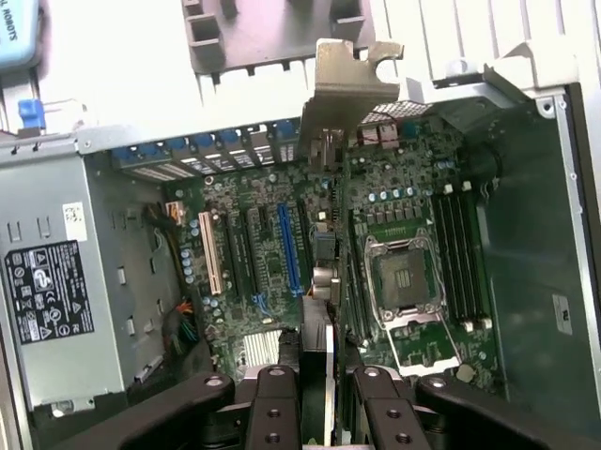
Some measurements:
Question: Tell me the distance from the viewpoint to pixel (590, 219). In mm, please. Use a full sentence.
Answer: The distance from the camera to pixel (590, 219) is 251 mm.

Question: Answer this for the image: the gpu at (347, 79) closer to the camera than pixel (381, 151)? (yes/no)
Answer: yes

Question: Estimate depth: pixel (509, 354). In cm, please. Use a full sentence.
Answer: Along the camera's viewing axis, pixel (509, 354) is 38.3 cm out.

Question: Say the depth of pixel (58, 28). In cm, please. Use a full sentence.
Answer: The distance from the camera to pixel (58, 28) is 40.7 cm.

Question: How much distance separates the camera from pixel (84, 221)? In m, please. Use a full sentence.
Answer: The distance from the camera to pixel (84, 221) is 0.247 m.

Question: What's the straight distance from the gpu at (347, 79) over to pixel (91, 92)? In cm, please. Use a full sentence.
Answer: The segment joining the gpu at (347, 79) and pixel (91, 92) has a length of 40.5 cm.

